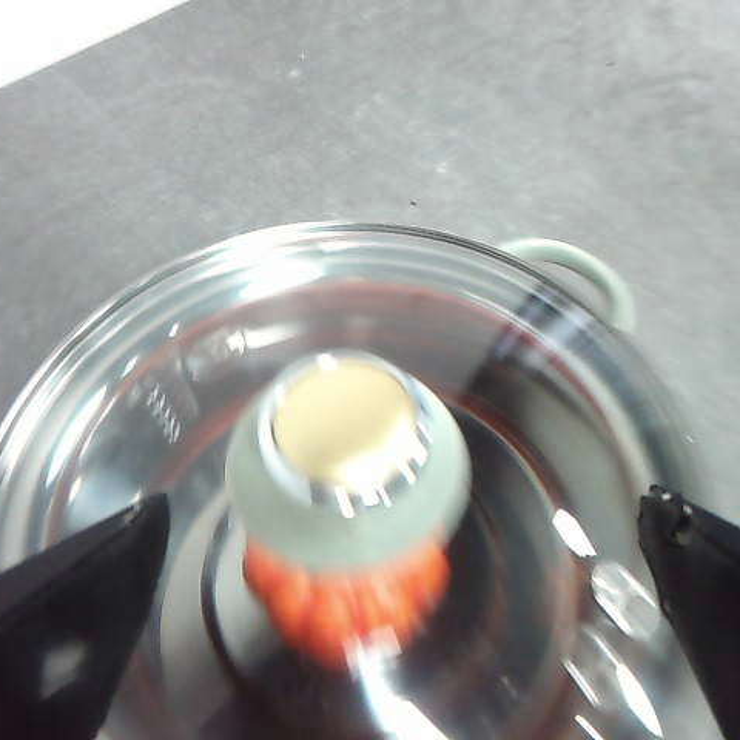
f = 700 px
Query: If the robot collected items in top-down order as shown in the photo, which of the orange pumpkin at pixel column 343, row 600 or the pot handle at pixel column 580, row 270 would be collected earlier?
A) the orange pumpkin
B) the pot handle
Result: B) the pot handle
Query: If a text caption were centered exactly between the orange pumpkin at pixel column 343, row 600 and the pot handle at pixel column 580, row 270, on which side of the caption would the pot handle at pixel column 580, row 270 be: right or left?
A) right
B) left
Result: A) right
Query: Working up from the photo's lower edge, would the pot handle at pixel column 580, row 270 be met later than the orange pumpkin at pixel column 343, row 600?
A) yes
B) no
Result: A) yes
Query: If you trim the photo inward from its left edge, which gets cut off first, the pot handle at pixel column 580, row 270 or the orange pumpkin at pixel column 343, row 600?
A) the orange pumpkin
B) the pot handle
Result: A) the orange pumpkin
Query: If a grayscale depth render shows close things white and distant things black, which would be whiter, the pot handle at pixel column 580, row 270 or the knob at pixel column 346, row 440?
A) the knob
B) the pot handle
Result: A) the knob
